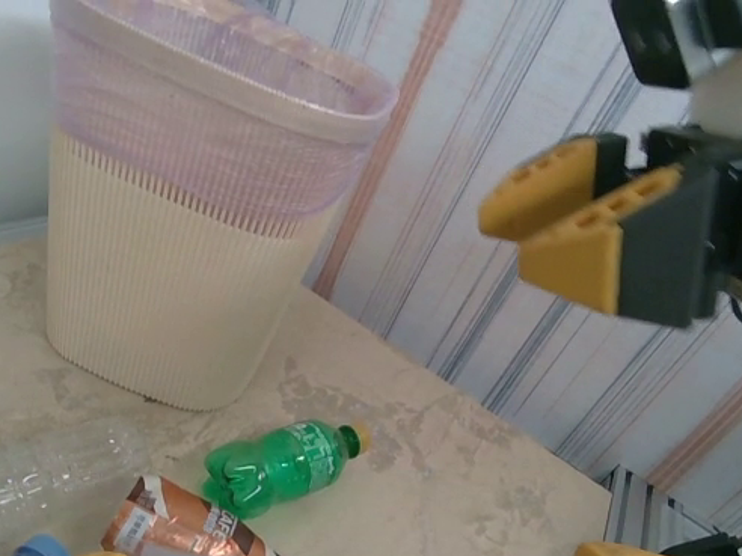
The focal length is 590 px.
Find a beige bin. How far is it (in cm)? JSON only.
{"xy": [169, 256], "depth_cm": 44.9}
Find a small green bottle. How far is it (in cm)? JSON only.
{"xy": [275, 466], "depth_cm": 46.3}
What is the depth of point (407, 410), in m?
0.681
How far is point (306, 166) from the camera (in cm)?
40.4
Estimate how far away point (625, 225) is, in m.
0.208
